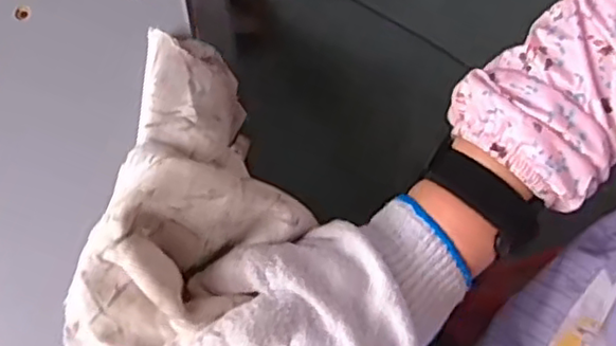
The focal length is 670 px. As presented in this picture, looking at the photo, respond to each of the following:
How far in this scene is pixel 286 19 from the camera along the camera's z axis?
3.987 feet

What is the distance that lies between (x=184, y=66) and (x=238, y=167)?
61mm

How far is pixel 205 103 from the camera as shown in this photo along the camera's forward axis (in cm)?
35.6

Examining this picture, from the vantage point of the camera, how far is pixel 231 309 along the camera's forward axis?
0.311 meters

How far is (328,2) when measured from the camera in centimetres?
125.8

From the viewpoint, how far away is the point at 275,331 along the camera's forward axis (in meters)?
0.304

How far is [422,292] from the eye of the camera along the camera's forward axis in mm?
342

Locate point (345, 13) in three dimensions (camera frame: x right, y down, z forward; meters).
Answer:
(0.072, -0.302, 1.253)

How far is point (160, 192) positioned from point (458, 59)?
1.011m

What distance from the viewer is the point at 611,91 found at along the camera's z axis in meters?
0.326

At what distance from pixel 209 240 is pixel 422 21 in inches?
40.29

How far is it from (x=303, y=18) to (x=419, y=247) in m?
0.944

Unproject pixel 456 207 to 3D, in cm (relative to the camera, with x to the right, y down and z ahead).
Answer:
(7.7, 1.8, 34.9)

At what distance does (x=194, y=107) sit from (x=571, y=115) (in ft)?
0.626

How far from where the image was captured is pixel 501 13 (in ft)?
4.100

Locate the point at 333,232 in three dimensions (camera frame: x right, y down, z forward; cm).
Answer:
(1.3, 3.0, 34.2)

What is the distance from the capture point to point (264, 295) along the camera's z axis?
1.030 ft

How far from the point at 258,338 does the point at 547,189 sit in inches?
6.49
